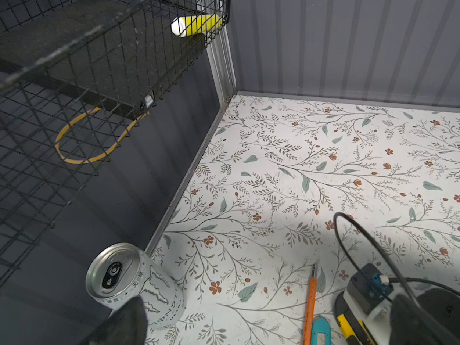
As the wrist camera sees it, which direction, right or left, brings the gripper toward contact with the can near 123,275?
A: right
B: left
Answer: B: left
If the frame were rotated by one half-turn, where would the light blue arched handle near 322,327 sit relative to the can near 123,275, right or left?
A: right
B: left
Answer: B: left
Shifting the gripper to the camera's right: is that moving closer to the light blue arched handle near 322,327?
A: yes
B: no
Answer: A: yes
